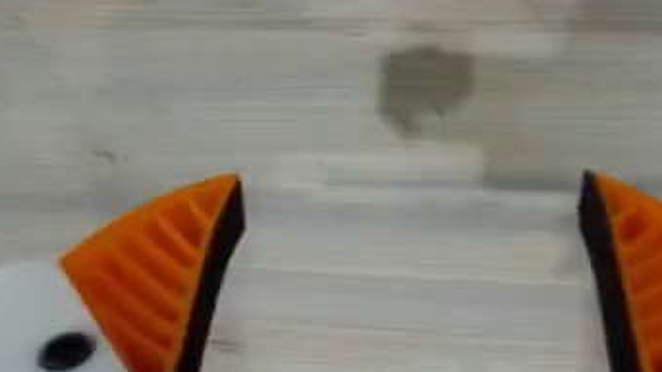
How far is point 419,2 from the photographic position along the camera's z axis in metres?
0.374

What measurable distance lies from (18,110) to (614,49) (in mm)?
350

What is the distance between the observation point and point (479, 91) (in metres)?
0.381

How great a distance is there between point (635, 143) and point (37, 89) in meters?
0.349

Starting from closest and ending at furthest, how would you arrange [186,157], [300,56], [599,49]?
[599,49], [300,56], [186,157]

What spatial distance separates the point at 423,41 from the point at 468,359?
7.72 inches

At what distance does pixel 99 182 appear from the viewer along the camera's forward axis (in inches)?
17.73

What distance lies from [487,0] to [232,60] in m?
0.147

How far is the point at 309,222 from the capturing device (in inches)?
16.83

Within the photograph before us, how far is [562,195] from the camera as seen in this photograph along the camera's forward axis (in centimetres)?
38.8

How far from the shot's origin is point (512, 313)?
416 millimetres

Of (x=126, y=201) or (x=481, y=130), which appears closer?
(x=481, y=130)

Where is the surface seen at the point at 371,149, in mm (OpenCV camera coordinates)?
(24, -21, 405)

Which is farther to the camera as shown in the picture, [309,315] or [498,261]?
[309,315]

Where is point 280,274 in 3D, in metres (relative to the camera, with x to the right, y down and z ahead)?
(-0.030, 0.055, 0.443)

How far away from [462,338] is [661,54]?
0.201 m

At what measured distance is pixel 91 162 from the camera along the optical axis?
44.7cm

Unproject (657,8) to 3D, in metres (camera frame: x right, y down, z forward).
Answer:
(0.168, -0.092, 0.347)

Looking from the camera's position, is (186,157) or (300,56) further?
(186,157)

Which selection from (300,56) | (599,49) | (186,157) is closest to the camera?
(599,49)

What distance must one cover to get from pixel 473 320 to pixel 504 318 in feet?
0.061

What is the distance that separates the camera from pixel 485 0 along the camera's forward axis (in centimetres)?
36.6

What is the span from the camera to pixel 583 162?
0.380 m
